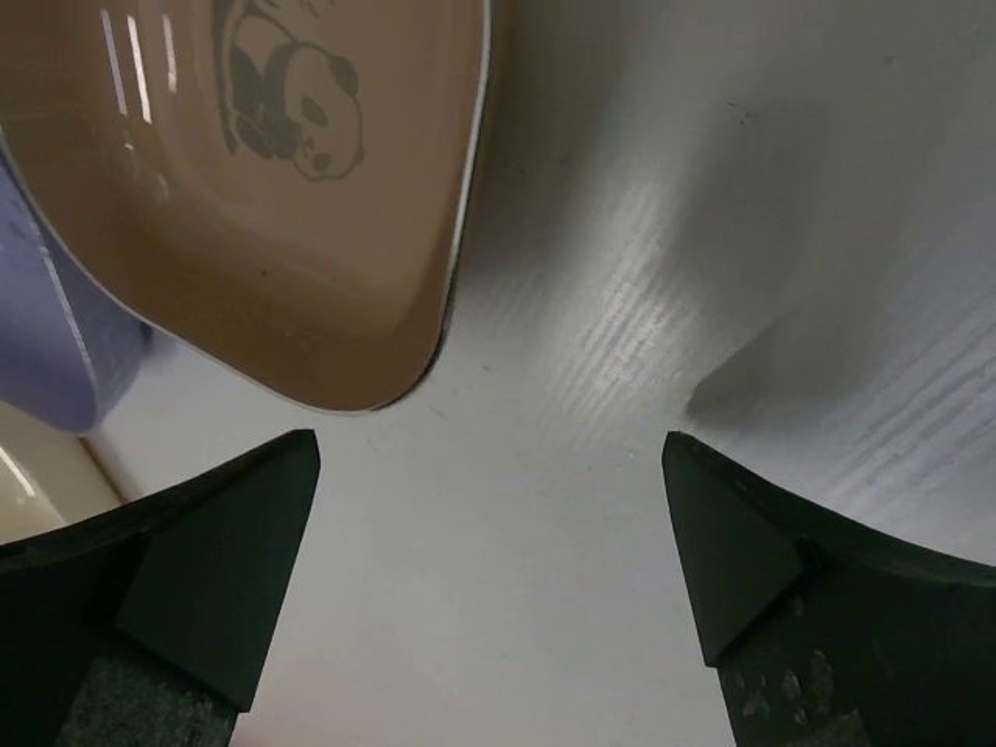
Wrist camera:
Straight-line range from the fingertips to the brown plate at (251, 167): 10.3 centimetres.
